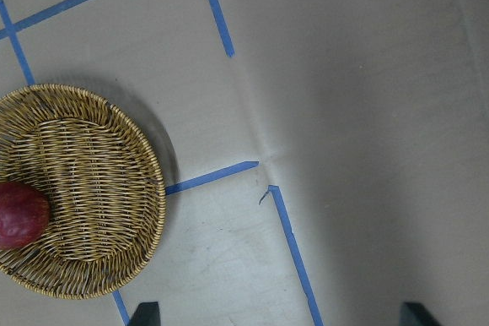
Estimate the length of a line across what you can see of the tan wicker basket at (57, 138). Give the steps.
Real size: about 24.9 cm
Edge pixels: (66, 86), (66, 297)
Size in pixels = 297 - 86 = 211 px
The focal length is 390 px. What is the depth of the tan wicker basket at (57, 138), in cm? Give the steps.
Depth = focal length * real size / size in pixels = 390 * 24.9 / 211 = 46.0 cm
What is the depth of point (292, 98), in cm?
43.5
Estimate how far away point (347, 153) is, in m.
0.440
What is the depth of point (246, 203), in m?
0.465
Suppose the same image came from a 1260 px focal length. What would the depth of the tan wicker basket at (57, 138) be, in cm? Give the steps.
Depth = focal length * real size / size in pixels = 1260 * 24.9 / 211 = 148.7 cm
